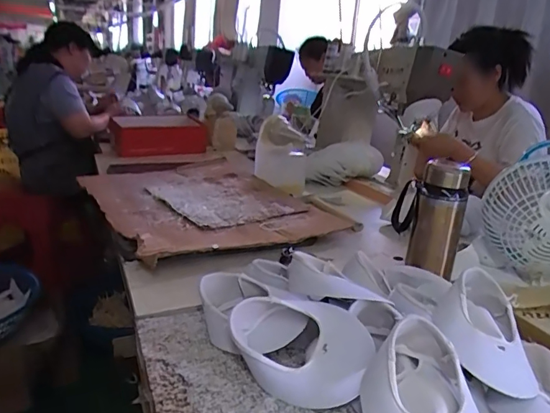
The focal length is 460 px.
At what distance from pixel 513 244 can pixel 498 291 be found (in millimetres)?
270

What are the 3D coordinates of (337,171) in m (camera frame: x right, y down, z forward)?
(0.199, -0.109, 1.468)

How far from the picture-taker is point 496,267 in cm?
88.7

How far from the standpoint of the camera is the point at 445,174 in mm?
734

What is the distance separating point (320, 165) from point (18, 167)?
155.3 centimetres

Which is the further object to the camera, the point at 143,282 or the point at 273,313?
the point at 143,282

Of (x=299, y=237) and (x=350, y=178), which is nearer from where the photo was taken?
(x=299, y=237)

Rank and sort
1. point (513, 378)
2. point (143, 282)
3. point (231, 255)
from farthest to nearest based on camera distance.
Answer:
point (231, 255)
point (143, 282)
point (513, 378)

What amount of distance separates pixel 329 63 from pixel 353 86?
18.6 cm

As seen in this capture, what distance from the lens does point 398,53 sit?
1.351 meters

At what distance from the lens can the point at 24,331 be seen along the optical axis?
1637mm

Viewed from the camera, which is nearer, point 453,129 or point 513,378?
point 513,378

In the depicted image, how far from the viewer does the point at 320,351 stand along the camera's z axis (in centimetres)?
50.4

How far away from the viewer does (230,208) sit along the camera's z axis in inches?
40.84

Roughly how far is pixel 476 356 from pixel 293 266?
0.255 m

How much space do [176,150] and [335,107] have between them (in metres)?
0.613

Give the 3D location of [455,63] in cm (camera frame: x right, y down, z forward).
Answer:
(53.3, -42.1, 136.1)

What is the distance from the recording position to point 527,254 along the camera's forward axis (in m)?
0.795

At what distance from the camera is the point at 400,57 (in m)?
1.355

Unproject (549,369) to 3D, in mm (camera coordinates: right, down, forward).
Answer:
(332, 196, 556)

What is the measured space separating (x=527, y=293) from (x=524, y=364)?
1.017 feet

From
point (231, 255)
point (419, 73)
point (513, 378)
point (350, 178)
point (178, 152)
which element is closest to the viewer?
point (513, 378)

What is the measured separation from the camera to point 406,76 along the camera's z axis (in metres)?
1.370
